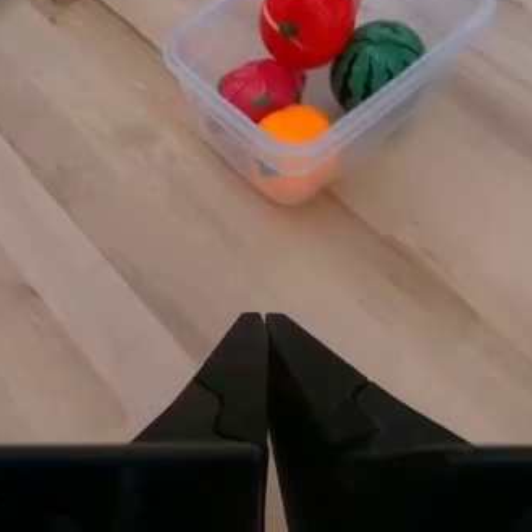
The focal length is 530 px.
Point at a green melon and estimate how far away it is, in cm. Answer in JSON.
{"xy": [377, 60], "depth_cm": 31.4}
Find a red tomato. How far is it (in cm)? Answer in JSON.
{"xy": [309, 15], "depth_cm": 30.4}
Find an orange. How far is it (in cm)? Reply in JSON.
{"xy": [293, 122], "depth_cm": 30.7}
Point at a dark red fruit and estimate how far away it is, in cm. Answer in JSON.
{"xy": [259, 86], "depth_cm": 32.6}
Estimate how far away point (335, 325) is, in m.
0.305
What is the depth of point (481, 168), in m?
0.343
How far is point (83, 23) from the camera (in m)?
0.436
